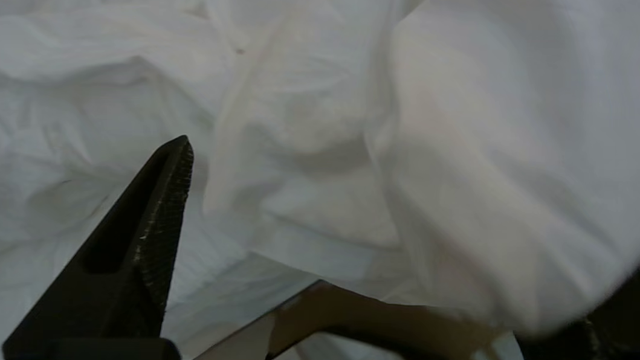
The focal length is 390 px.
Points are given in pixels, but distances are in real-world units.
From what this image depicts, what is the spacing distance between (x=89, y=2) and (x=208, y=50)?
0.698ft

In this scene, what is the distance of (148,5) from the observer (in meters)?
0.452

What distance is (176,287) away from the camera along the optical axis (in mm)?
496

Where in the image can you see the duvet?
[451,135]

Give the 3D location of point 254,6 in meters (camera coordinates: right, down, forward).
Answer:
(-0.068, -0.177, 0.393)

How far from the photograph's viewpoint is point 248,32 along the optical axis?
39.3cm

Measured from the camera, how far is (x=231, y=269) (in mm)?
480

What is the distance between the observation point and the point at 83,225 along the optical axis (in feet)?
1.817

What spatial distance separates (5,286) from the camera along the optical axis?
0.628m

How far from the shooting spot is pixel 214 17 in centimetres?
42.0

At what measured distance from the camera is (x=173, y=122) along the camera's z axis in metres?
0.426

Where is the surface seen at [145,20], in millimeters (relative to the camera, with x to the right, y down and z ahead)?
(-206, -188, 446)
